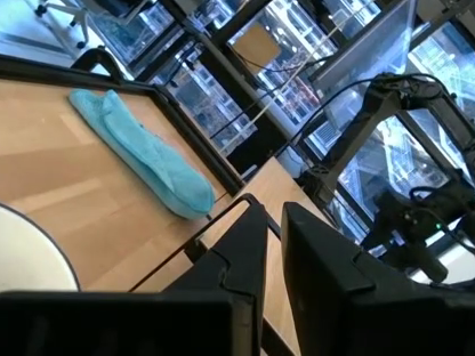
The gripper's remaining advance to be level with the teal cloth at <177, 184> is 37.6 centimetres.
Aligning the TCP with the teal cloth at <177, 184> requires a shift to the left.
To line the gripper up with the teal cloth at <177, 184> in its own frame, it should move 8.6 centimetres left and 16.0 centimetres down.
